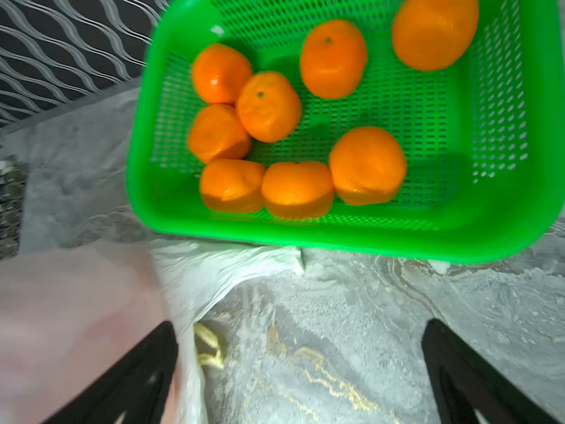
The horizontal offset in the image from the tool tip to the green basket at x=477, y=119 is 16.5 centimetres right.
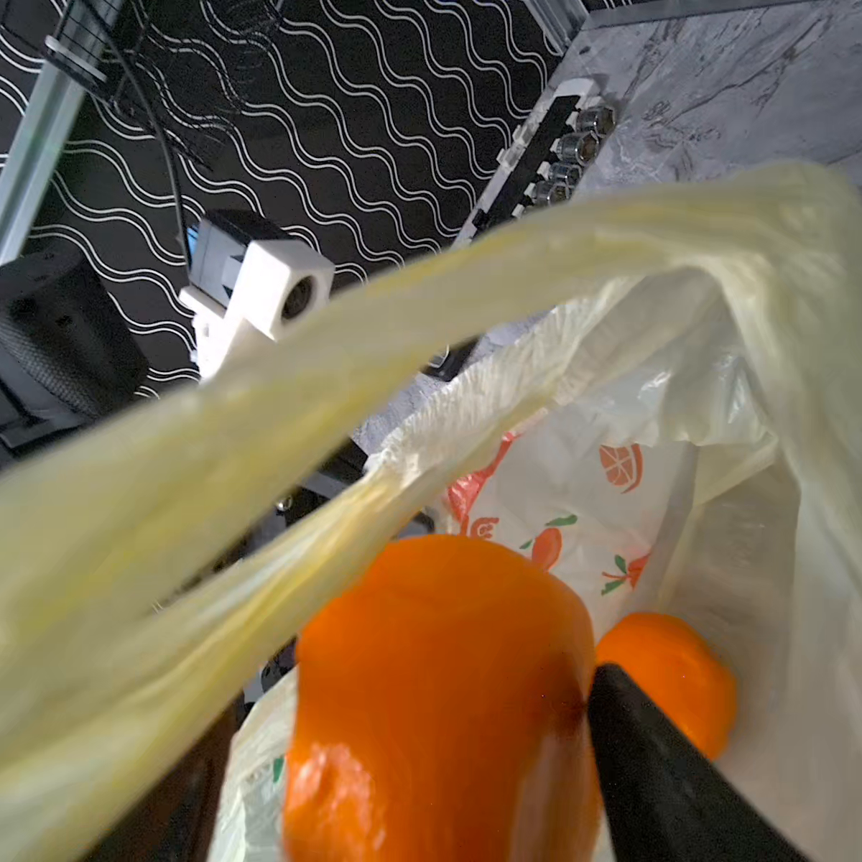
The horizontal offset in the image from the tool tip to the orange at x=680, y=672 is 12.9 centimetres right.
